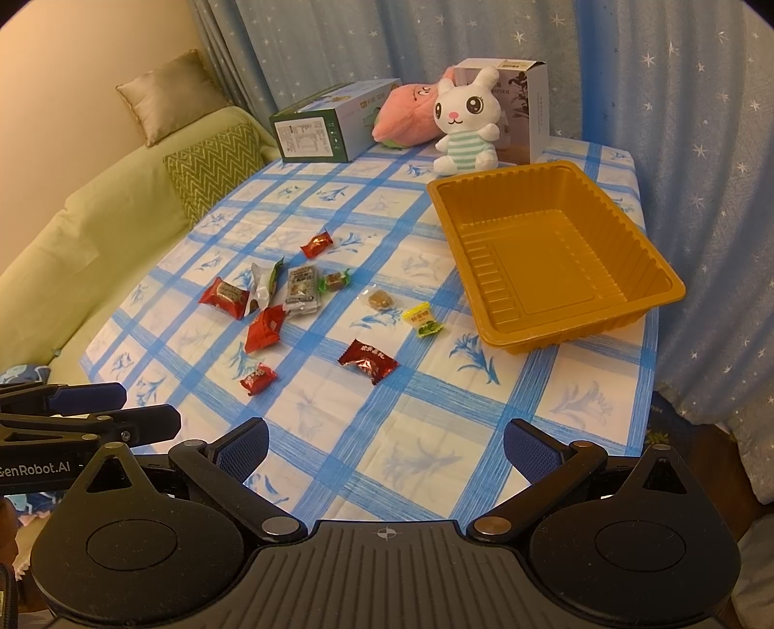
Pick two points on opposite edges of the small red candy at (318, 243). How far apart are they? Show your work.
Physical size ≈ 4.5 cm
Opposite edges: (304, 254), (330, 235)
Apparent size = √((330 - 304)² + (254 - 235)²) = 32 px
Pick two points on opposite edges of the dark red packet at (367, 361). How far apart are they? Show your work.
Physical size ≈ 5.0 cm
Opposite edges: (346, 349), (388, 374)
Apparent size = √((388 - 346)² + (374 - 349)²) = 49 px
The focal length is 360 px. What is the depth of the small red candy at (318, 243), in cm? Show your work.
Depth = focal length × physical size / apparent size = 360 × 4.5 / 32 = 50.6 cm
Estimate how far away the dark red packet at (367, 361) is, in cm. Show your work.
Depth = focal length × physical size / apparent size = 360 × 5.0 / 49 = 36.7 cm
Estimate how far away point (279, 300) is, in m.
0.466
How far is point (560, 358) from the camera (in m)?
0.324
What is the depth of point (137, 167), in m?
1.128
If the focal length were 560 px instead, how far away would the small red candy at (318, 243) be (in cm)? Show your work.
Depth = focal length × physical size / apparent size = 560 × 4.5 / 32 = 78.8 cm
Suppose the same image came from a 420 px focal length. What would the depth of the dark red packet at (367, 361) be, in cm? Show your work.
Depth = focal length × physical size / apparent size = 420 × 5.0 / 49 = 42.9 cm
